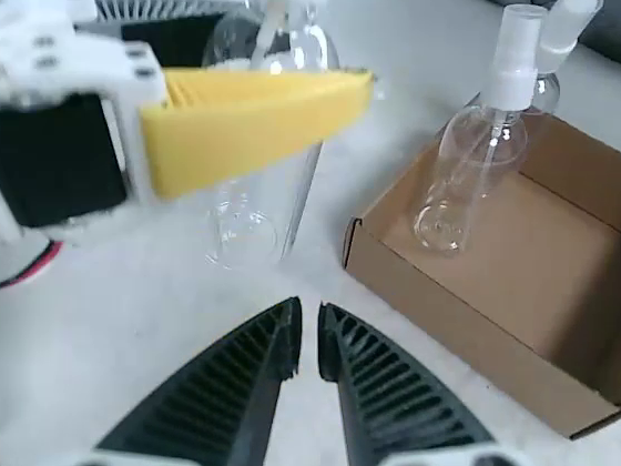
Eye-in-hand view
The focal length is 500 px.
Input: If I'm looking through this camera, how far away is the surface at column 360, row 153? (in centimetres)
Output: About 39.5 cm.
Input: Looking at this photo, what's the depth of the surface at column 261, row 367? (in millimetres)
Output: Looks like 108 mm.
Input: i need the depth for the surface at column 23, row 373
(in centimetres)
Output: Approximately 27.7 cm.
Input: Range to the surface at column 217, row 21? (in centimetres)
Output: Close to 17.0 cm.
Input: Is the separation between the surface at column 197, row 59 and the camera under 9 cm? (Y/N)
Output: N
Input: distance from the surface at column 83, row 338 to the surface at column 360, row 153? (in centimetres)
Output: Close to 23.4 cm.
